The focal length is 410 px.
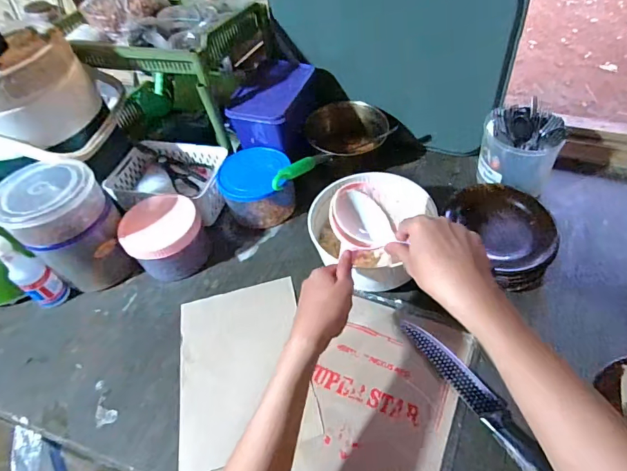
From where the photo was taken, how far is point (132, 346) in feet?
2.289

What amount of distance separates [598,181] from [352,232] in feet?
2.043

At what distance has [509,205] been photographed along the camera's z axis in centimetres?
69.1

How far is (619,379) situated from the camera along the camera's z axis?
0.533 meters

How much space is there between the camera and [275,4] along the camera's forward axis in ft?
2.784

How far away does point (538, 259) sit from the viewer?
0.616m

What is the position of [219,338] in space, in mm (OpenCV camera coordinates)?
(-145, 162, 684)

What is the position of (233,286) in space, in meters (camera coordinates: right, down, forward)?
(-0.136, 0.088, 0.745)

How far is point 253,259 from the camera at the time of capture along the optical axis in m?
0.777

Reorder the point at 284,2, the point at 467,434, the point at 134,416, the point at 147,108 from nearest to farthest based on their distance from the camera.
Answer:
the point at 467,434 < the point at 134,416 < the point at 284,2 < the point at 147,108

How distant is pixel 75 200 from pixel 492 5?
75.9cm

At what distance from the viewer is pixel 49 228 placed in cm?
65.9

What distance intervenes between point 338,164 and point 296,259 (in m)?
0.281

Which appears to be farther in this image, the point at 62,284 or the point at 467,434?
the point at 62,284

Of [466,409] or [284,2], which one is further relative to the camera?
[284,2]

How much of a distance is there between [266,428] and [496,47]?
0.713 meters

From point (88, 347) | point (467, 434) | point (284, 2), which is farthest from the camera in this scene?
point (284, 2)

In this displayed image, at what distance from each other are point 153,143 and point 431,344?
67.7cm

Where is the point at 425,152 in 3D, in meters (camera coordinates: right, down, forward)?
(0.255, -0.187, 0.897)

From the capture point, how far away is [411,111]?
2.887 ft

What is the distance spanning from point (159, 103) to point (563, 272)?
100.4 centimetres

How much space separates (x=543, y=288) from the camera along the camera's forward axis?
0.657m

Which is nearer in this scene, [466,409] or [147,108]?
[466,409]
